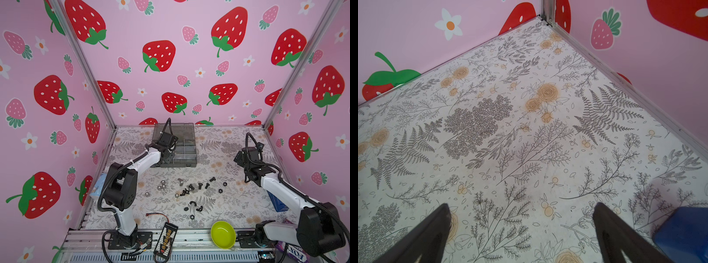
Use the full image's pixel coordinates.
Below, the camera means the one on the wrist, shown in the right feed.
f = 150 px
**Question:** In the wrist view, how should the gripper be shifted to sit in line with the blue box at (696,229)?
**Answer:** 17.8 cm to the right, then 6.7 cm down

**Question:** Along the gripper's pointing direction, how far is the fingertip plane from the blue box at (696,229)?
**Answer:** 2.7 cm

